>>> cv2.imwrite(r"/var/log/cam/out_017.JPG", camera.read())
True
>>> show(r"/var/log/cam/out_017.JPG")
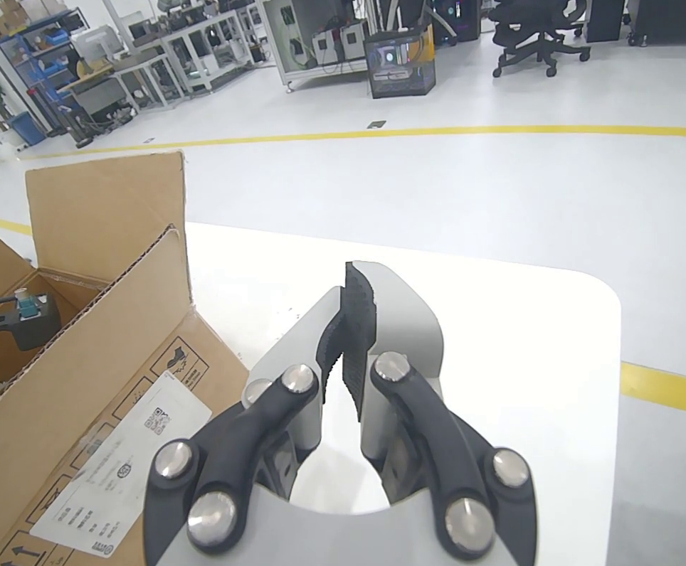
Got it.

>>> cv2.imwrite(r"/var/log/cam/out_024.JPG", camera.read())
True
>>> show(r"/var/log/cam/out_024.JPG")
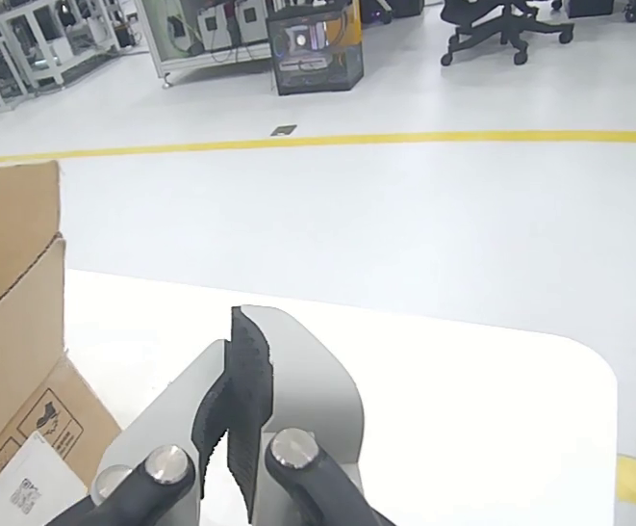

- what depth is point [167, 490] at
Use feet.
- About 0.2 ft.
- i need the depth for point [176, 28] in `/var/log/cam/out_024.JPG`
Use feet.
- About 11.7 ft.
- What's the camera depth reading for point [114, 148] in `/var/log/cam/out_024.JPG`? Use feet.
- About 10.0 ft.
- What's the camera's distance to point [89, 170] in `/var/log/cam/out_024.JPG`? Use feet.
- About 9.3 ft.
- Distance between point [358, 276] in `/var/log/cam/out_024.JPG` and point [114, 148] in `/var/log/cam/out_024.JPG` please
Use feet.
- About 7.3 ft.
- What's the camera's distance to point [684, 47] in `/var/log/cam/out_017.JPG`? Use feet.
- About 7.3 ft.
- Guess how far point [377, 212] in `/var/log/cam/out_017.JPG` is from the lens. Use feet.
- About 5.8 ft.
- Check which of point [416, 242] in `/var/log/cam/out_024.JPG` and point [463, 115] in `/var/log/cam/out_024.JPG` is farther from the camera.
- Point [463, 115] in `/var/log/cam/out_024.JPG`.
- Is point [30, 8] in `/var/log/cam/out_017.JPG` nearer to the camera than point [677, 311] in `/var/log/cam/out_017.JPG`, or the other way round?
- Point [677, 311] in `/var/log/cam/out_017.JPG`.
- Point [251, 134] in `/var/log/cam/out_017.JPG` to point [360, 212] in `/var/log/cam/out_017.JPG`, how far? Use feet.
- About 6.3 ft.
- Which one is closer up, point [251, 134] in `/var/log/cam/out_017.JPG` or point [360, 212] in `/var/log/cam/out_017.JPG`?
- Point [360, 212] in `/var/log/cam/out_017.JPG`.
